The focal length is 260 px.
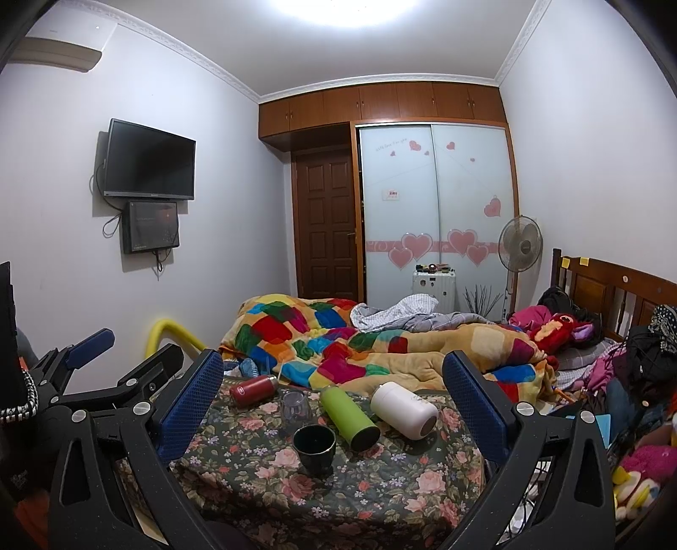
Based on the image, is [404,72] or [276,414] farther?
[404,72]

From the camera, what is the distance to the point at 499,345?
0.720 metres

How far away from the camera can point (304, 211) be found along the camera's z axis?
9.953ft

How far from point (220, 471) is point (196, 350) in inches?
57.50

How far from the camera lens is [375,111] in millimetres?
2044

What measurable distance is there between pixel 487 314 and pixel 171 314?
8.140 ft

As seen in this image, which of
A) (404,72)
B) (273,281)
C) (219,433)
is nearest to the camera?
(219,433)

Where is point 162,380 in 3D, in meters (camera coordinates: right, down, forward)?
(-0.094, 0.056, 0.118)

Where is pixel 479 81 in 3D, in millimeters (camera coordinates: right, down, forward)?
(1435, -1905, 1659)

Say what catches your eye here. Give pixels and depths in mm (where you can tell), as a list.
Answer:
- white flask [404, 409]: 434 mm
- clear glass [295, 405]
- dark cup [314, 447]: 390 mm
- green flask [349, 418]: 449 mm
- red flask [253, 390]: 574 mm
- floral-cloth table [381, 487]: 328 mm

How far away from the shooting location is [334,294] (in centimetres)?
310.6

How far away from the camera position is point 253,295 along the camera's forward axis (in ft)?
7.955

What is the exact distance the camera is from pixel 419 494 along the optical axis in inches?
11.74

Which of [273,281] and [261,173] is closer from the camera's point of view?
[261,173]

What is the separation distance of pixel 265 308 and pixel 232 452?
80.5 centimetres

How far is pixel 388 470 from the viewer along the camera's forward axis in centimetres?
36.2

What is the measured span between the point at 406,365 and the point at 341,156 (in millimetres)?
2610

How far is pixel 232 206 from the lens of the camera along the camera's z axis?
81.40 inches
